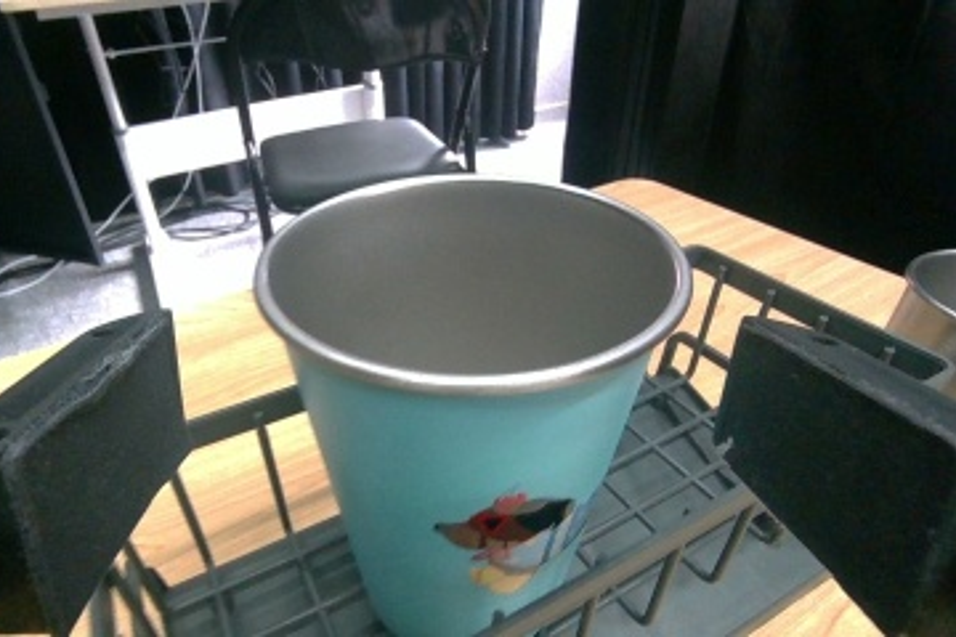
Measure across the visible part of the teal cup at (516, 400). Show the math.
Physical span ~ 9.8 cm
Endpoints: (433, 179), (573, 552)
Span in pixels = sqrt((573 - 433)**2 + (552 - 179)**2) = 398 px
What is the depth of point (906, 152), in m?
1.03
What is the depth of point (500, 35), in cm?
215.8
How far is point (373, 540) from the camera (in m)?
0.13
